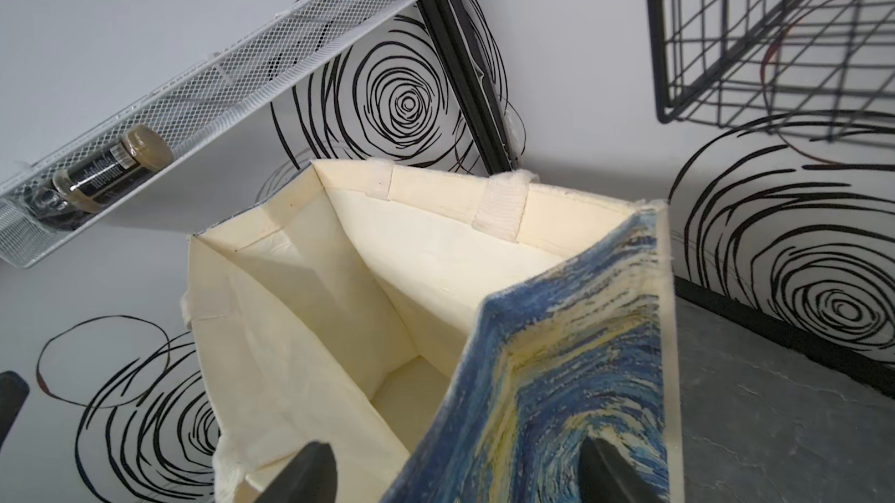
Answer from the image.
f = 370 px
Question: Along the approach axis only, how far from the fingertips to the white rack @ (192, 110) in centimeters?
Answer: 30 centimeters

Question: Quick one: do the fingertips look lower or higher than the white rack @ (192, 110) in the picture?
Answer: lower

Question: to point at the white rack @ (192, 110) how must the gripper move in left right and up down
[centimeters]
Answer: 25 centimeters left; 4 centimeters up

